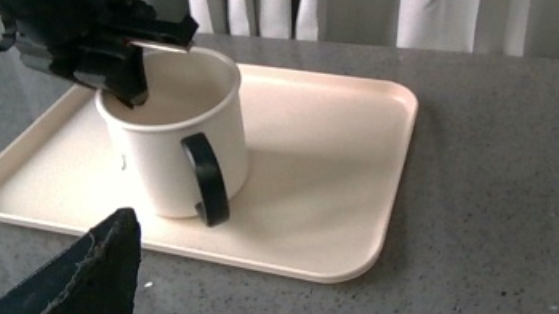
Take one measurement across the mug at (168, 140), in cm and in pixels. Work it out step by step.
True span ≈ 8.1 cm
Opposite edges: (115, 146), (242, 133)
Apparent span = √((242 - 115)² + (146 - 133)²) = 128 px
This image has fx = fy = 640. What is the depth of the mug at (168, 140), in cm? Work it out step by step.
Depth = focal length × true span / apparent span = 640 × 8.1 / 128 = 40.5 cm
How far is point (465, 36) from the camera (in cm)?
62.2
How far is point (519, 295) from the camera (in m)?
0.39
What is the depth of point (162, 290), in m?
0.39
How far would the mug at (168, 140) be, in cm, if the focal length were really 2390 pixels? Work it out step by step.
Depth = focal length × true span / apparent span = 2390 × 8.1 / 128 = 151.2 cm
